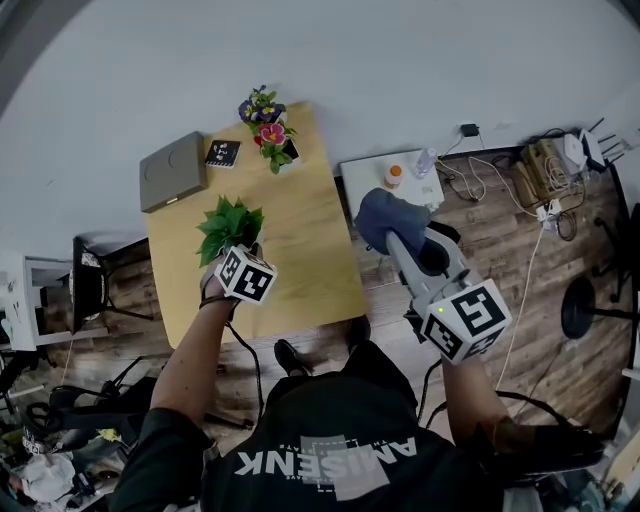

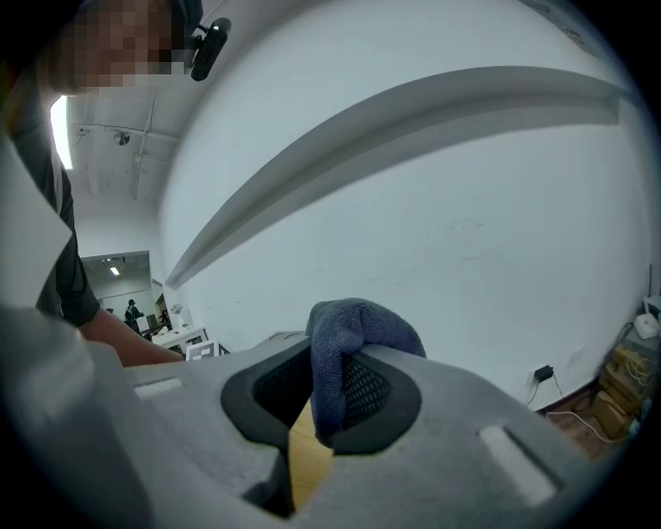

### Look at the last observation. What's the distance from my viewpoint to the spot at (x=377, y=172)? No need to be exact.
I'd estimate 19 in.

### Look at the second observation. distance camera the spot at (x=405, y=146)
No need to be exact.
Estimated at 17 in.

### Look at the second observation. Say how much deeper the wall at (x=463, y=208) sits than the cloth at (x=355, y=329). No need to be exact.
Roughly 11 in.

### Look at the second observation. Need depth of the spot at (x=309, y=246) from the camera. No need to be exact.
Maybe 25 in.

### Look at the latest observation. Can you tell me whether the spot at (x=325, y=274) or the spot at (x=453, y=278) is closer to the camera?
The spot at (x=453, y=278), by the look of it.

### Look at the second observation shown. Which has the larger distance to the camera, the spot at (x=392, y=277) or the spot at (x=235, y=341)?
I think the spot at (x=235, y=341).

